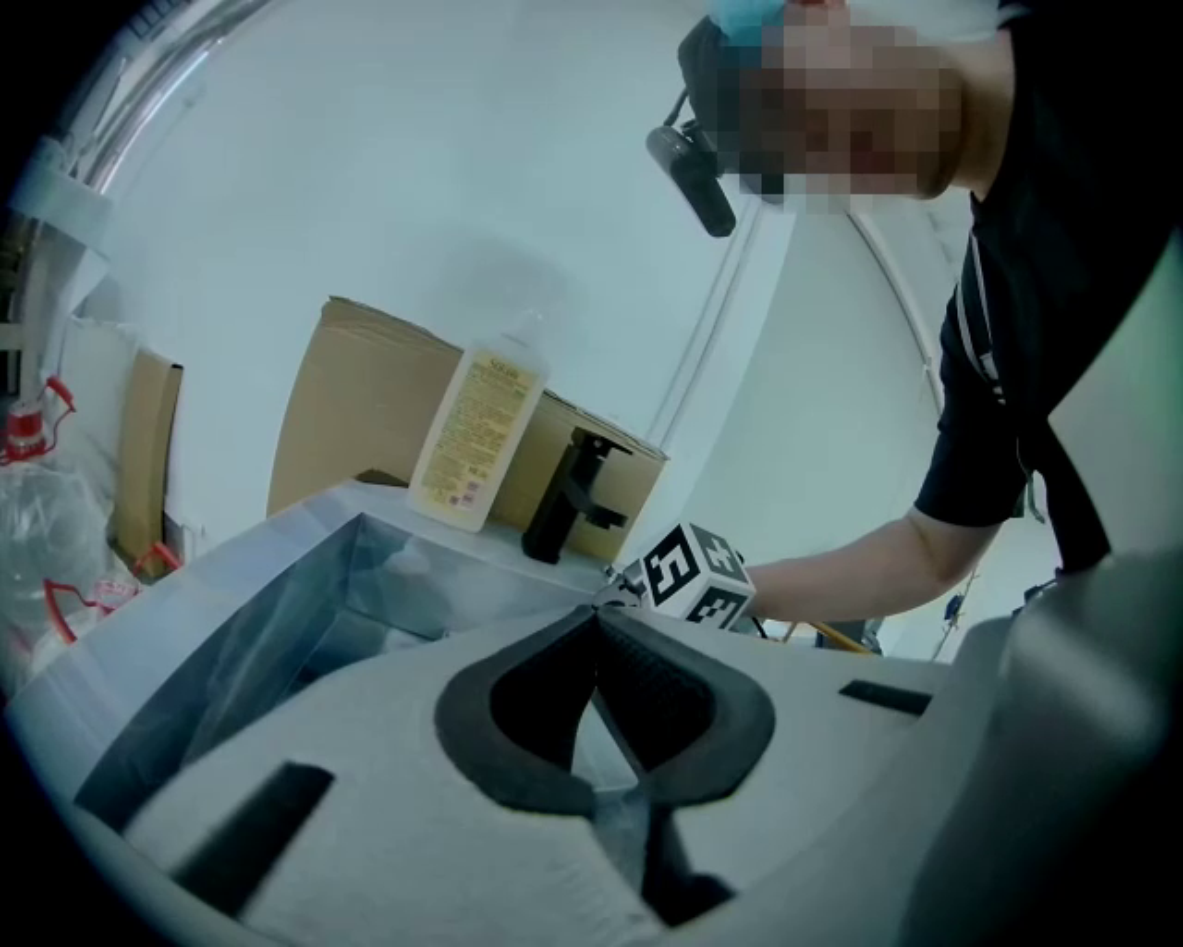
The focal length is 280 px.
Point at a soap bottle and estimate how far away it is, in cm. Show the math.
Location: (479, 435)
Edges: (444, 397), (522, 432)
Span in the image = √((522 - 444)² + (432 - 397)²) = 85 px
Actual span ≈ 9.3 cm
Depth = focal length · actual span / span in the image = 280 · 9.3 / 85 = 30.6 cm
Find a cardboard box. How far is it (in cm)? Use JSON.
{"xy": [352, 407], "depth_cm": 33.5}
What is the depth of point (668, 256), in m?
0.443
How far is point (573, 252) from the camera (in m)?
0.402
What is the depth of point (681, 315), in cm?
47.0
